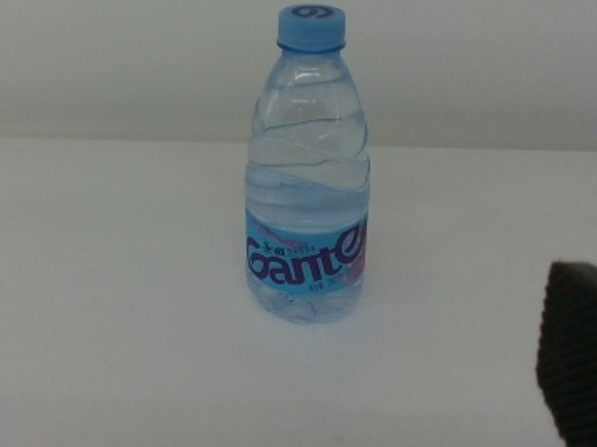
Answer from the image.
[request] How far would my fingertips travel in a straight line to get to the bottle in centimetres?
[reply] 23.3 cm
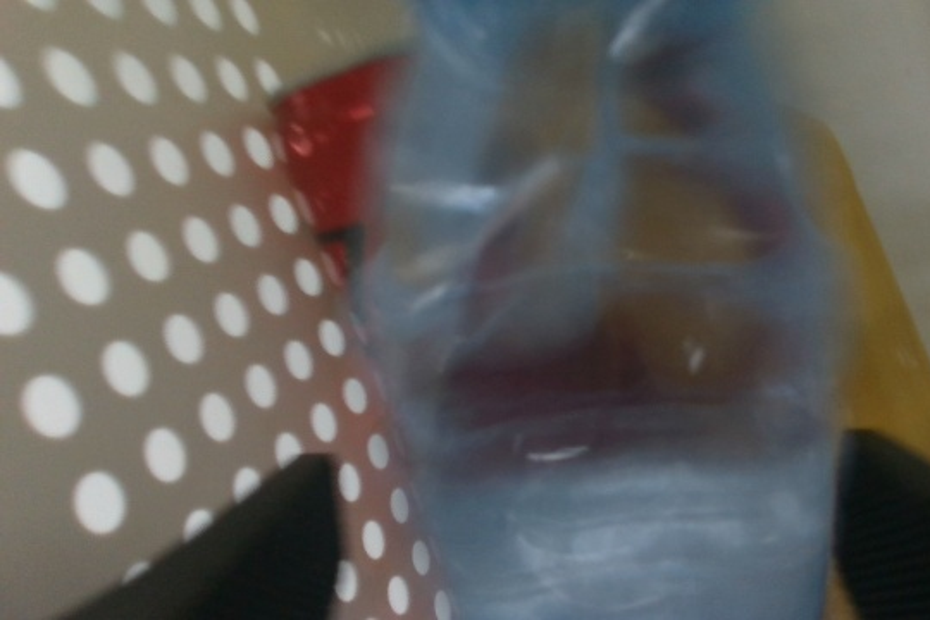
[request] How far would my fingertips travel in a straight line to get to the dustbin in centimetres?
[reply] 9.9 cm
